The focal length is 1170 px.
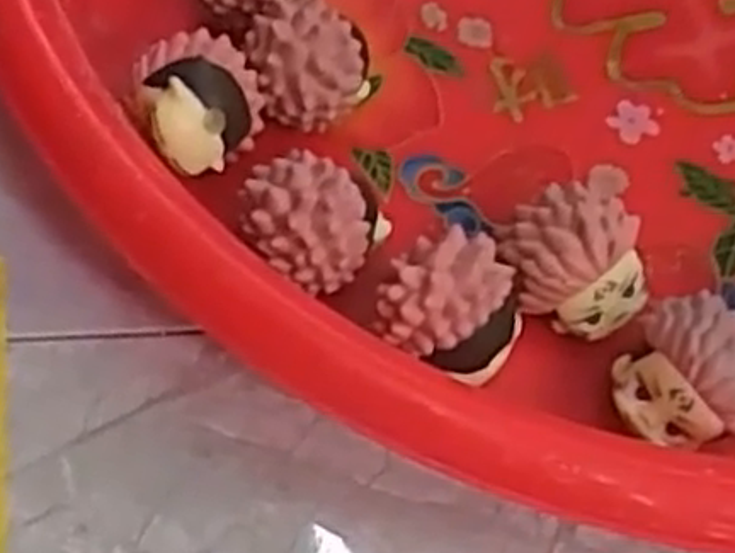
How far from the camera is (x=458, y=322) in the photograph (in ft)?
0.505

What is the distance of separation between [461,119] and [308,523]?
6.9cm

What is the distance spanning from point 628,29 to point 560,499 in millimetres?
93

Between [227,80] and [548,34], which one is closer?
[227,80]

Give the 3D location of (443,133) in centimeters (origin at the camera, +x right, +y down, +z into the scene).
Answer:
(1.2, -2.3, 18.6)

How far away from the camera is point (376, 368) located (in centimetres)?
14.0

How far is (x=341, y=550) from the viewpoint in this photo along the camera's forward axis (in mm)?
157

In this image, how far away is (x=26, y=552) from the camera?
0.502ft

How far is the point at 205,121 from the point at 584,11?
7.3cm

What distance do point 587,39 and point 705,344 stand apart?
6.5 cm

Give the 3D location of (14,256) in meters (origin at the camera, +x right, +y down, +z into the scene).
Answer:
(-0.052, -0.003, 0.171)

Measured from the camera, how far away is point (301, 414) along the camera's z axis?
16.5 centimetres

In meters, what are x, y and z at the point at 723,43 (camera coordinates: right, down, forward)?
(0.059, -0.039, 0.200)

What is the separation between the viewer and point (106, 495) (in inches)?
6.17

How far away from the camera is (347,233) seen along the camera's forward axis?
0.519 ft

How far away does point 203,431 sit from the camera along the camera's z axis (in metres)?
0.162

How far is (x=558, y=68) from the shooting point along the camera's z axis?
7.67 inches

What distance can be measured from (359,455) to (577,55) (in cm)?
7.8

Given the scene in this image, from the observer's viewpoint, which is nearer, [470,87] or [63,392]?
[63,392]

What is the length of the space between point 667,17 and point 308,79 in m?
0.068
